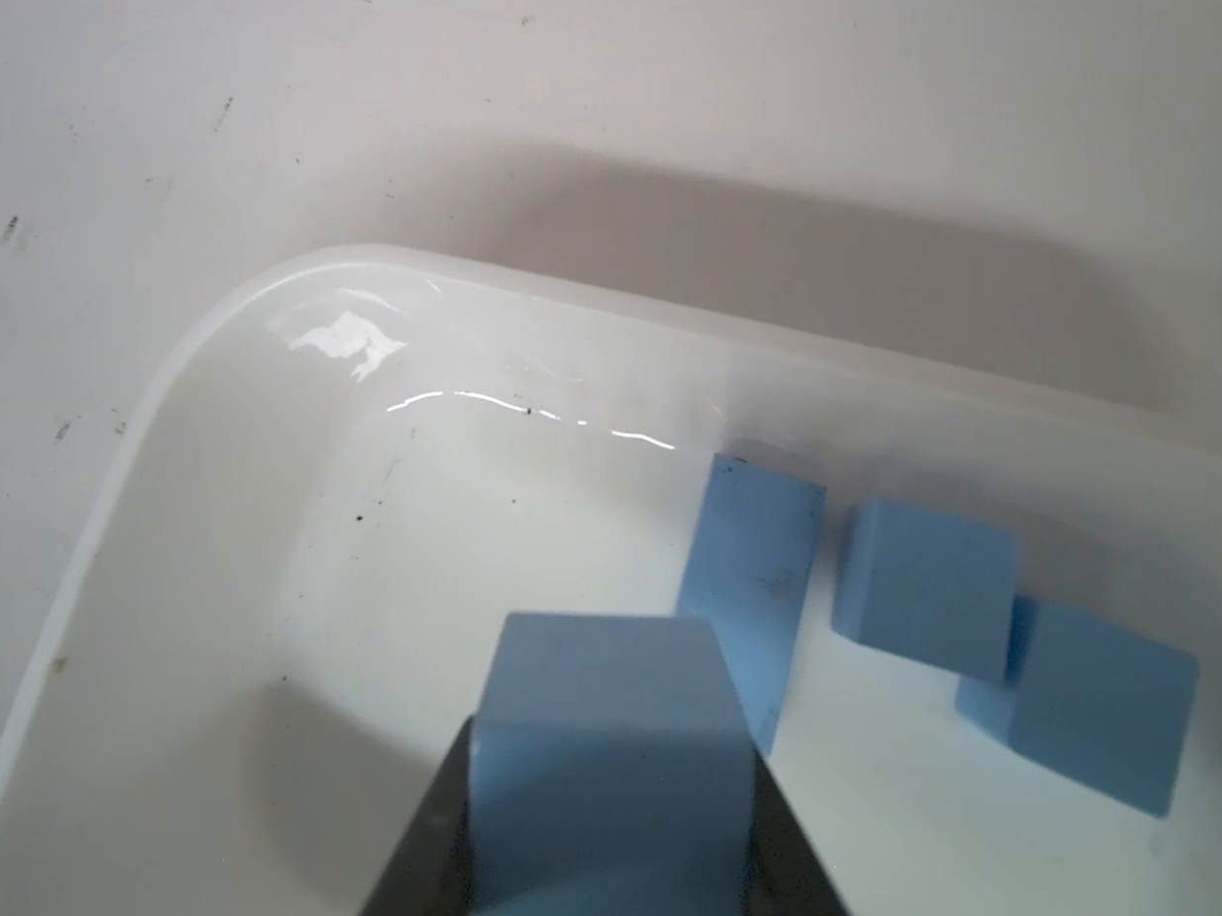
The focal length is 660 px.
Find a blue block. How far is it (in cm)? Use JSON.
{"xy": [1089, 705], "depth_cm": 13.1}
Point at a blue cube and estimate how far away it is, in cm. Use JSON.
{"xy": [925, 573], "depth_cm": 14.2}
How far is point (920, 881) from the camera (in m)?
0.15
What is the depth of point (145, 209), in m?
0.24
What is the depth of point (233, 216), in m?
0.23
